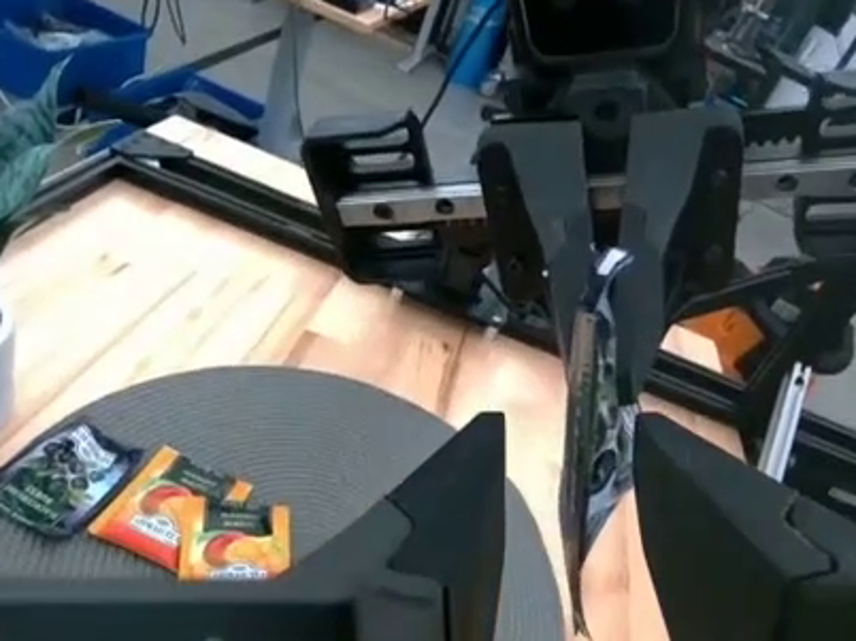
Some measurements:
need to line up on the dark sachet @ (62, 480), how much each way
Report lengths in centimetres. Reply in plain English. 28.4 cm to the left and 17.4 cm down to line up with the dark sachet @ (62, 480).
